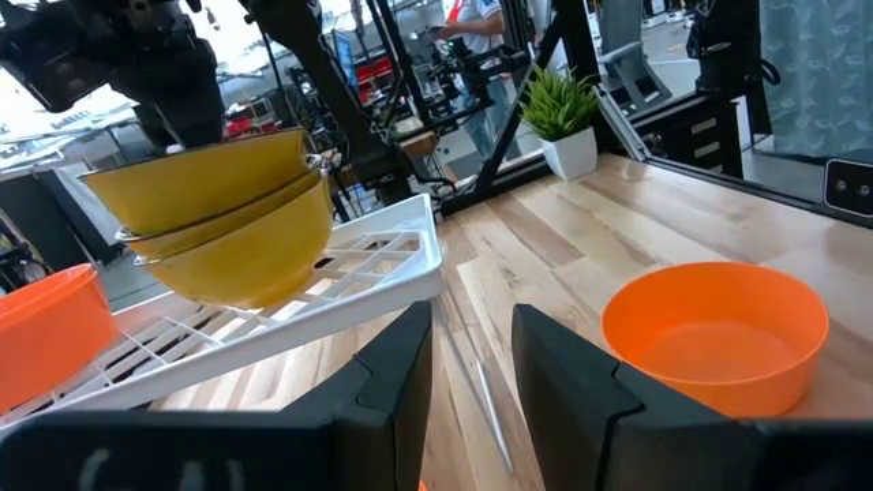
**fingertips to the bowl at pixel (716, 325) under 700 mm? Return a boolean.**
true

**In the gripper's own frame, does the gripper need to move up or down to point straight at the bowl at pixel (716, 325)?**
down

